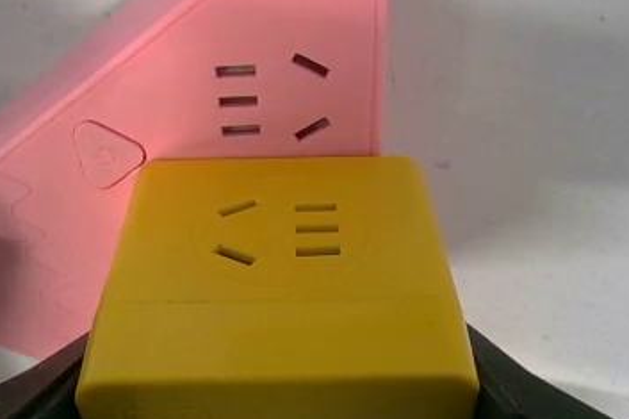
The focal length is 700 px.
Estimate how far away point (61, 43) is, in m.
0.169
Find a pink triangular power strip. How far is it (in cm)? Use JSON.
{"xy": [246, 54], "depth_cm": 12.8}
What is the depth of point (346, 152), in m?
0.141
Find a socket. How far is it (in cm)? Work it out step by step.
Position in the image: (278, 389)
Opposite edges: (82, 372), (470, 365)
Apparent span = sqrt((470 - 82)**2 + (372 - 365)**2) = 388 px
True span ~ 5.5 cm
Distance from the camera = focal length * true span / apparent span = 700 * 5.5 / 388 = 9.9 cm
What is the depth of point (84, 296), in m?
0.164
